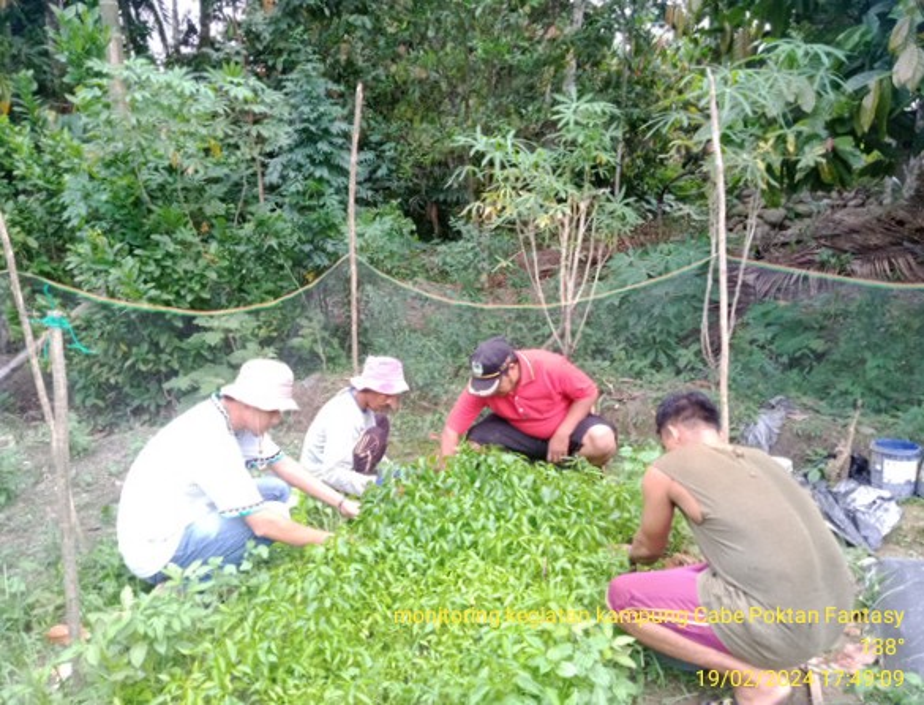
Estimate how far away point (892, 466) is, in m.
3.869
